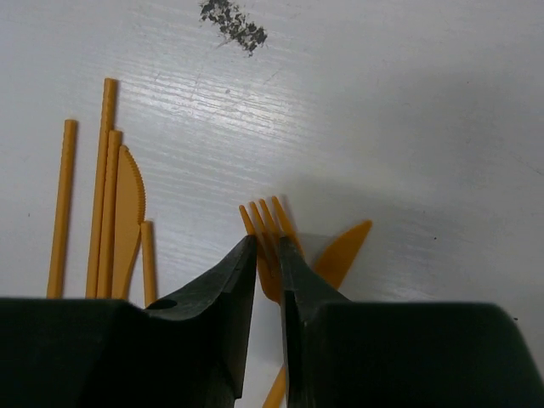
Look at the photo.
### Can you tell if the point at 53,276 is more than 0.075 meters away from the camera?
Yes

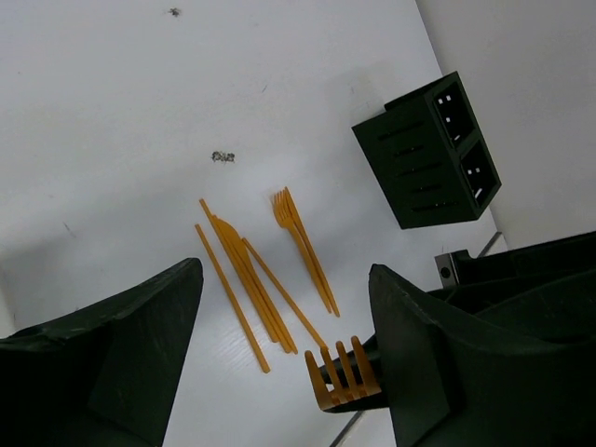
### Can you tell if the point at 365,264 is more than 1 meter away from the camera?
No

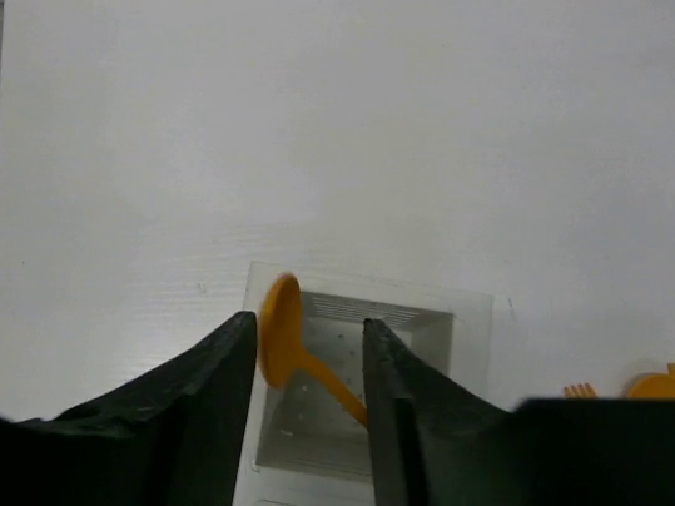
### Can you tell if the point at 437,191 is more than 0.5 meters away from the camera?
No

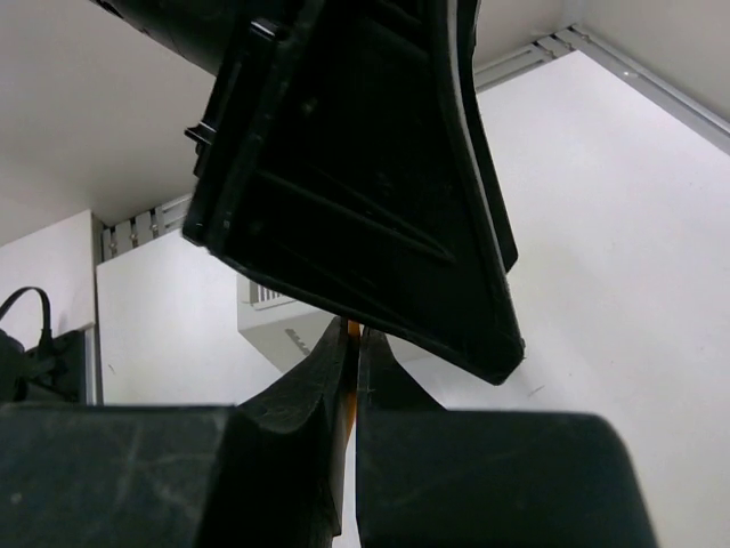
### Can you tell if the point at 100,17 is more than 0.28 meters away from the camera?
Yes

